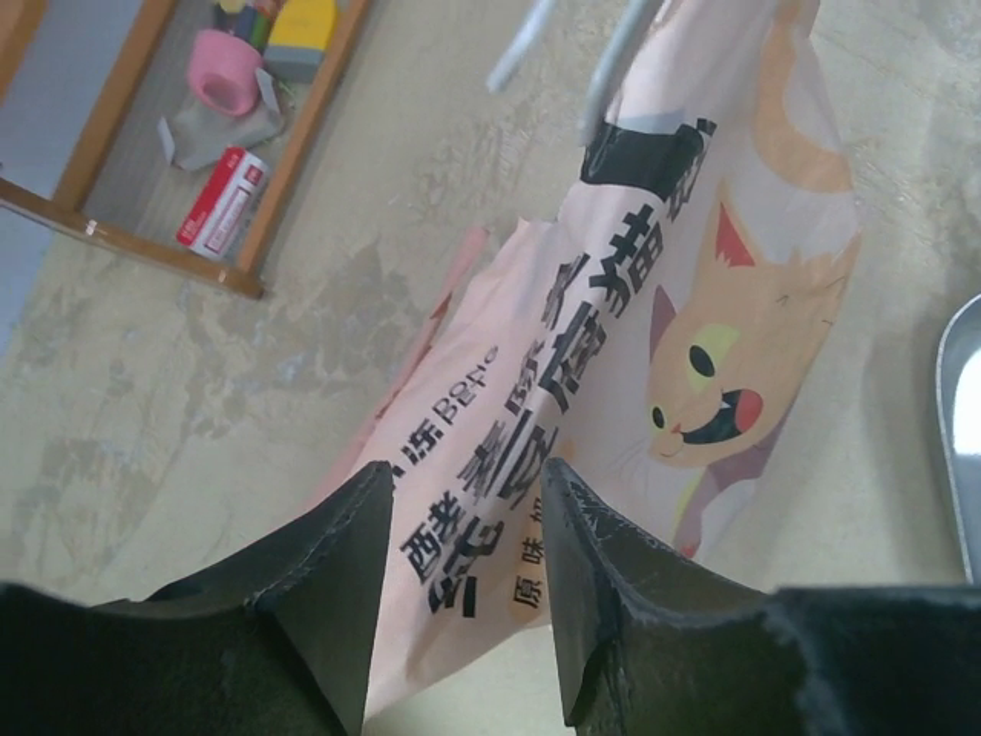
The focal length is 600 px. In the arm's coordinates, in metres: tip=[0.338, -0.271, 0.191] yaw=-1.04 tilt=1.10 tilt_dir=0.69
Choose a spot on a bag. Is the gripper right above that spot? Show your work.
Bag: at (635, 341)
Where the gripper would land: (577, 499)
Error right in the picture ~ 0.040 m
Error up in the picture ~ 0.044 m
Picture right, in the arm's axes = (cos(yaw), sin(yaw)) = (cos(-1.04), sin(-1.04)) = (0.506, -0.862)
Picture up, in the arm's axes = (-sin(yaw), cos(yaw)) = (0.862, 0.506)
Move = error right * picture right + error up * picture up = 0.040 * (0.506, -0.862) + 0.044 * (0.862, 0.506) = (0.058, -0.012) m
New position = tip + move = (0.338, -0.271) + (0.058, -0.012) = (0.396, -0.283) m
Length of the move = sqrt(0.058**2 + (-0.012)**2) = 0.059 m
Lined up (within 0.02 m)? 0.059 >= 0.02, so no
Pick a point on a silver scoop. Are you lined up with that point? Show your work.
Silver scoop: at (955, 407)
Where the gripper would land: (577, 499)
Error right in the picture ~ 0.175 m
Error up in the picture ~ 0.039 m
Picture right, in the arm's axes = (cos(yaw), sin(yaw)) = (cos(-1.04), sin(-1.04)) = (0.506, -0.862)
Picture up, in the arm's axes = (-sin(yaw), cos(yaw)) = (0.862, 0.506)
Move = error right * picture right + error up * picture up = 0.175 * (0.506, -0.862) + 0.039 * (0.862, 0.506) = (0.122, -0.131) m
New position = tip + move = (0.338, -0.271) + (0.122, -0.131) = (0.460, -0.402) m
Length of the move = sqrt(0.122**2 + (-0.131)**2) = 0.179 m
Lined up (within 0.02 m)? 0.179 >= 0.02, so no
